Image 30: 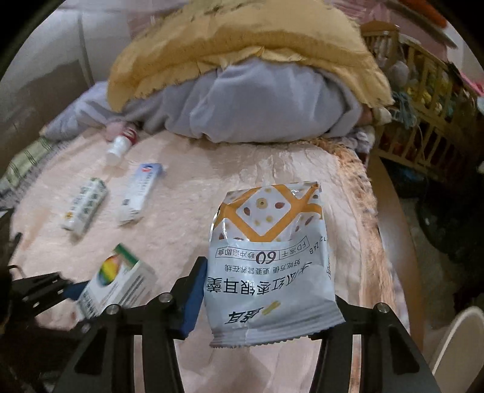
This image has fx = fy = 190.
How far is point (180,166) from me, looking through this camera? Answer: Roughly 30.9 cm.
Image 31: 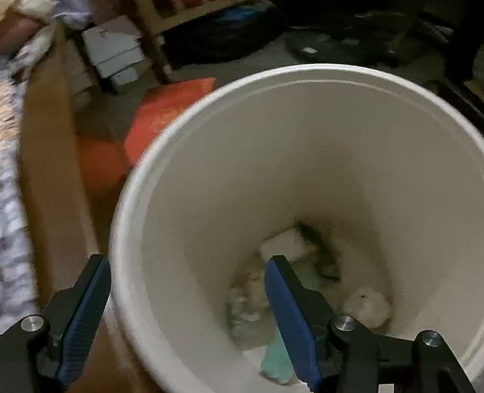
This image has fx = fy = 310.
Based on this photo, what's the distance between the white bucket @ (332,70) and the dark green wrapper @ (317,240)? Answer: Roughly 22.9 cm.
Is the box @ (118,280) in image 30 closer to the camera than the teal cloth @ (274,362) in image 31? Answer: Yep.
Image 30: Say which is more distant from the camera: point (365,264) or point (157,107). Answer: Point (157,107).
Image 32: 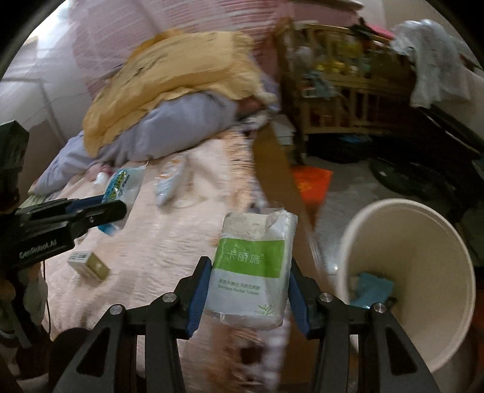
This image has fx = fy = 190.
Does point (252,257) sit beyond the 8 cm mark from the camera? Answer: Yep.
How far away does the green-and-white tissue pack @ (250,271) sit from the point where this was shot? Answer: Roughly 10.3 cm.
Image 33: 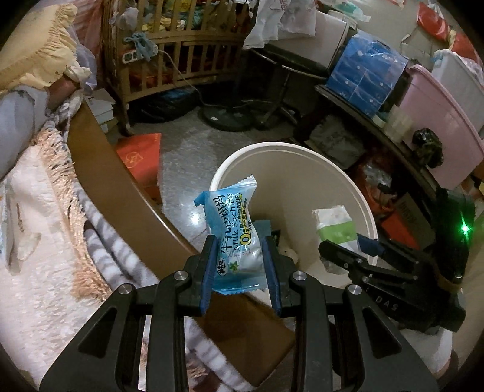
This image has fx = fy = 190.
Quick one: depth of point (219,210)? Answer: Roughly 12.1 cm.
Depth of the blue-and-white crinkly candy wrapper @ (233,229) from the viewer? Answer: Roughly 11.7 cm.
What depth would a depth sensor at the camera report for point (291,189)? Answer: Roughly 37.4 cm.
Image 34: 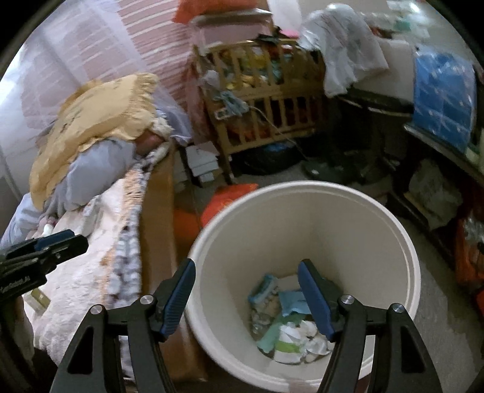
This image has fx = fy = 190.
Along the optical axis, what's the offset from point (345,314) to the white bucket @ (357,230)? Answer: Roughly 18.2 cm.
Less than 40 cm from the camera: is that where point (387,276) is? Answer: Yep.
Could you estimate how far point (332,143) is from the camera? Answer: Roughly 109.1 cm.
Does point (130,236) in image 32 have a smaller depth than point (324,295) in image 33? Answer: Nope.
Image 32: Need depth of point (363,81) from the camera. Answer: Roughly 63.4 cm.
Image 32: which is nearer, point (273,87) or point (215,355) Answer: Point (215,355).
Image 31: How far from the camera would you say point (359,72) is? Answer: Roughly 23.3 cm.
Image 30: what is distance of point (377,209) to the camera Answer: Roughly 20.9 cm.
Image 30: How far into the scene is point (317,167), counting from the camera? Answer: Roughly 22.6 cm.
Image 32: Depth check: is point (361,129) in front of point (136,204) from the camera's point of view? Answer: Nope.
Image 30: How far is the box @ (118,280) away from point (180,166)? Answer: Roughly 23.4 cm.
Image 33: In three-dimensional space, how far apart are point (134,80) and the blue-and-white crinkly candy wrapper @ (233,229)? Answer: Roughly 94.9 cm.
